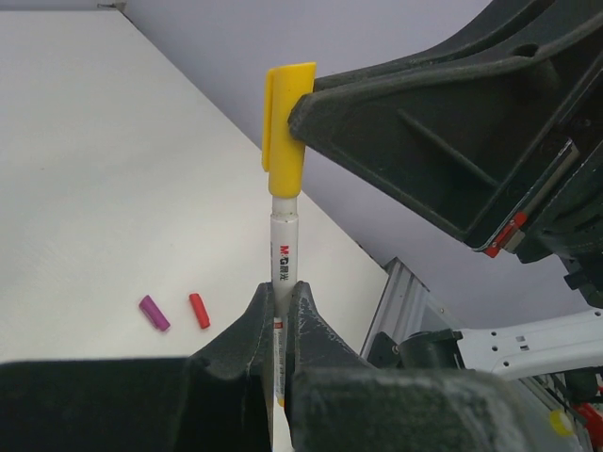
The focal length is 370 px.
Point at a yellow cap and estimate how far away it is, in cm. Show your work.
Location: (287, 82)
Edge pixels: (276, 195), (292, 65)
Size in pixels = √((292 - 276)² + (195 - 65)²) = 131 px
True size ≈ 4.0 cm
Depth = focal length × true size / size in pixels = 370 × 4.0 / 131 = 11.3 cm
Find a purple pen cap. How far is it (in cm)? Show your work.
Location: (147, 305)
Edge pixels: (142, 299), (166, 329)
Size in pixels = √((166 - 142)² + (329 - 299)²) = 38 px
True size ≈ 4.1 cm
Depth = focal length × true size / size in pixels = 370 × 4.1 / 38 = 39.9 cm
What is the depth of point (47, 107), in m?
0.459
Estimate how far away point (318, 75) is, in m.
0.626
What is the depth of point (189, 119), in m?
0.613
